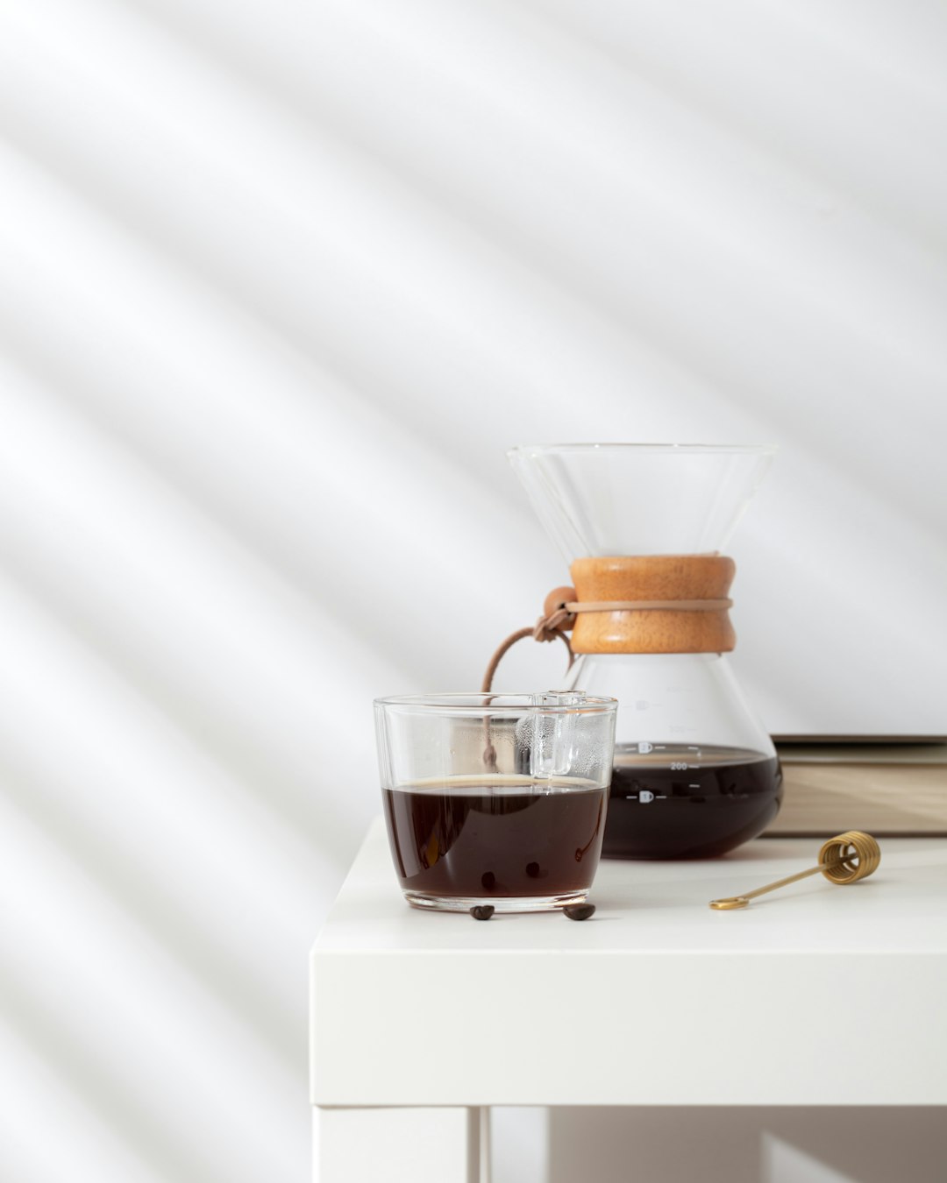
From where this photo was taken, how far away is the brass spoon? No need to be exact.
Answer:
728 millimetres
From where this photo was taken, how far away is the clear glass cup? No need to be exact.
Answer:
668 millimetres
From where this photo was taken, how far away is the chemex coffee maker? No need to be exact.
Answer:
774 millimetres
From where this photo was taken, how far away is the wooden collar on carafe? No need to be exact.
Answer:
775 millimetres
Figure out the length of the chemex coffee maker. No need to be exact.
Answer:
164 millimetres
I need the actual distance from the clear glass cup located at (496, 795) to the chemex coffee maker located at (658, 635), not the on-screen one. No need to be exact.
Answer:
134 millimetres
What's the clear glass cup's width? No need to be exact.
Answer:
76 millimetres
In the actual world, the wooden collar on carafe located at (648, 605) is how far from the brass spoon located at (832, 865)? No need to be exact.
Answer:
123 millimetres
